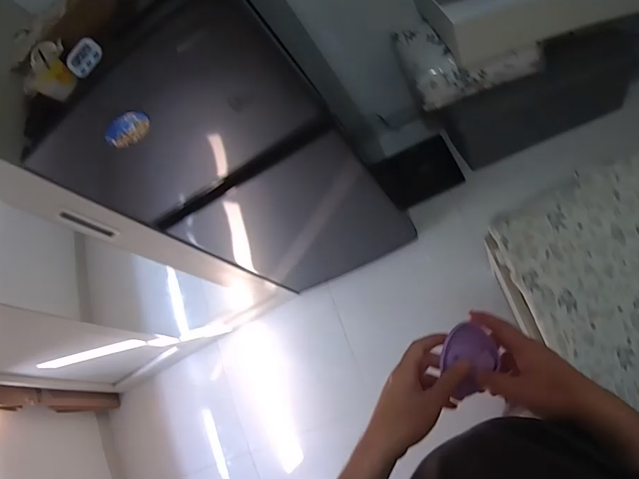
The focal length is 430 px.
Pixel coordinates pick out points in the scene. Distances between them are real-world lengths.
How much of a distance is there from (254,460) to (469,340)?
4.788ft

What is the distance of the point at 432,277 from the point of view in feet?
5.091

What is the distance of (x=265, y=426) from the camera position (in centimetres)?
160.1

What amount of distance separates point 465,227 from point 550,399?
127.0cm

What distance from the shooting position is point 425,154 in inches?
63.33

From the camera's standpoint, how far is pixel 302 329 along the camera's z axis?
1650 mm

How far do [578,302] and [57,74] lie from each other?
1135 millimetres

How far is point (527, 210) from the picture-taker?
912 millimetres

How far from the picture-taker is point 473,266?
1502 mm

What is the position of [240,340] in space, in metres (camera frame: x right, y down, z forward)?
(-0.341, 0.412, 1.762)

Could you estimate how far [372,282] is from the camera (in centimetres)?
162.8

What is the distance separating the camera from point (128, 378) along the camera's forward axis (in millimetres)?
1766

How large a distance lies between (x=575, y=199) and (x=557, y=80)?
711 mm

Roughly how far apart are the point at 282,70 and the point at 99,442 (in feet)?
6.587

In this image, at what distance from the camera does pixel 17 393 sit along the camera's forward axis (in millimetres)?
1474

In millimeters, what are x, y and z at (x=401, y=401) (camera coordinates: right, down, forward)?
(83, 167, 418)

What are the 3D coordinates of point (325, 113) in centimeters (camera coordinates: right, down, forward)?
(0.5, -28.0, 93.0)
